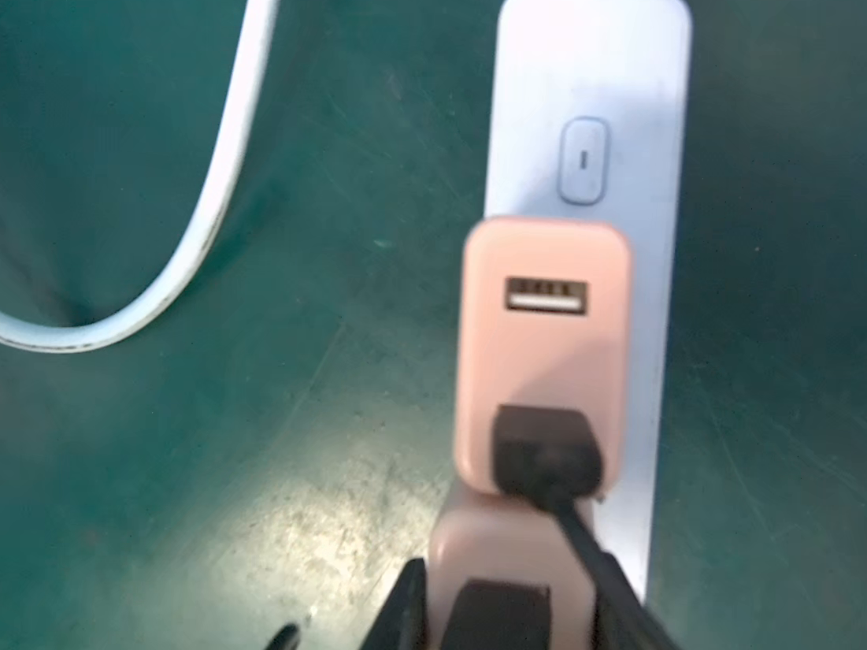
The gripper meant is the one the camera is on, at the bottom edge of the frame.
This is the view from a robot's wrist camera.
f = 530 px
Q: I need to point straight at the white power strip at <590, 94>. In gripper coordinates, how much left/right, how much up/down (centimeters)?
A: Right by 1.5 centimeters, up by 7.2 centimeters.
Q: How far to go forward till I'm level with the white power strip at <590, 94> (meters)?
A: About 0.066 meters.
